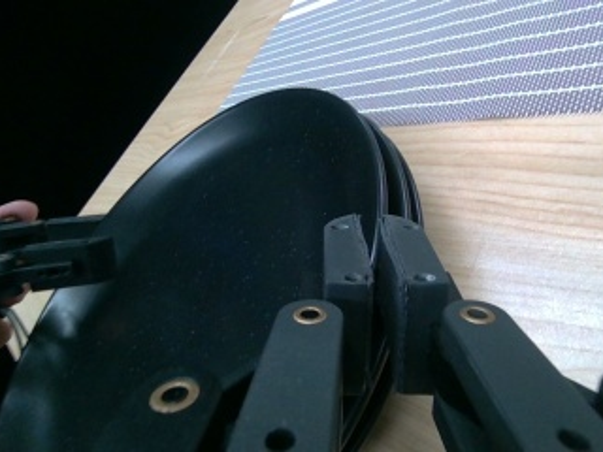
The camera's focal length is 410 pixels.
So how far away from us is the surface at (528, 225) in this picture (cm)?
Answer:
14.0cm
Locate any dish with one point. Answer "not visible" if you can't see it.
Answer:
(221, 262)
